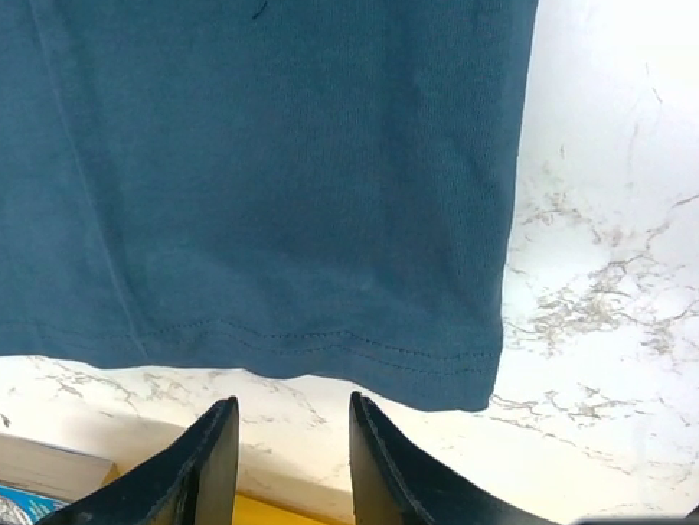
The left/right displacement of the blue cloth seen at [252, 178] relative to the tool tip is 1.2 cm left.
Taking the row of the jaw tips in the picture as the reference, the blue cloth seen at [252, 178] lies above it.
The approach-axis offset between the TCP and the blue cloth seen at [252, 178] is 6.5 cm.
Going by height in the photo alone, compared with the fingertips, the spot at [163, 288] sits higher.
